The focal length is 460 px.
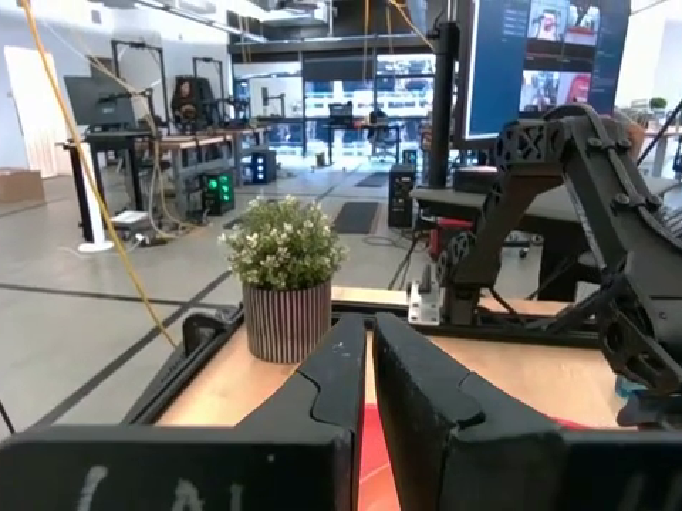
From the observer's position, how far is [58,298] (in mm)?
3029

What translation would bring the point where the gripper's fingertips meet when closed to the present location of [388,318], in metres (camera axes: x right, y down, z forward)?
(0.005, -0.006, -0.008)

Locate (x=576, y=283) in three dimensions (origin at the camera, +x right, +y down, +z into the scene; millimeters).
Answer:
(488, 58, 971)

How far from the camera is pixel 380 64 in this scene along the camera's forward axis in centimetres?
585.6

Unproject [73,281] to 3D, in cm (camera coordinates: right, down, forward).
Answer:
(-198.0, 19.4, 330.1)

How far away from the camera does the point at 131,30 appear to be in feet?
18.095

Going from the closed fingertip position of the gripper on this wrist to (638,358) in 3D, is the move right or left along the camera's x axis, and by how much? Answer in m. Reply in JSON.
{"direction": "right", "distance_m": 0.178}

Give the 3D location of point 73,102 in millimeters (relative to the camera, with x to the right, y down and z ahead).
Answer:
(-2341, -1334, 3907)

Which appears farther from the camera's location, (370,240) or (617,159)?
(370,240)

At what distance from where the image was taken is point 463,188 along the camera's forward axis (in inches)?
45.12

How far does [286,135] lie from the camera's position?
20.148 ft

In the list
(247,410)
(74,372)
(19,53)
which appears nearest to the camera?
(247,410)

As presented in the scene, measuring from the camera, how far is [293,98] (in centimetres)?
598.8

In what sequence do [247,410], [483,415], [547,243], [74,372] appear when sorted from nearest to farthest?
[483,415]
[247,410]
[547,243]
[74,372]

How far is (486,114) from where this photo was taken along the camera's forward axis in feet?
3.493

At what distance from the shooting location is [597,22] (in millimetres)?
1224

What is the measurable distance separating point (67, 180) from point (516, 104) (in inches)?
251.74

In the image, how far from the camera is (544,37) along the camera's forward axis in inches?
43.86

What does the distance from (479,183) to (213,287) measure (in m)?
2.498

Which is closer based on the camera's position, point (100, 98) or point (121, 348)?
point (121, 348)

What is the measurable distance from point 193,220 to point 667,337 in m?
5.011

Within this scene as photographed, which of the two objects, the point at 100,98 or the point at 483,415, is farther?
the point at 100,98

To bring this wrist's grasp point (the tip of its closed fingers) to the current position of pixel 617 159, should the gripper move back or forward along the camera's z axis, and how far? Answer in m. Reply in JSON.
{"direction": "forward", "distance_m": 0.281}

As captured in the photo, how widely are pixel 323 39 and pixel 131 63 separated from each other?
2351 mm

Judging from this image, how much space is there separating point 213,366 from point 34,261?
382.2 centimetres

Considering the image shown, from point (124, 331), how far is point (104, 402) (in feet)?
2.261

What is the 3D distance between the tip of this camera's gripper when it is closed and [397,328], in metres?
0.017
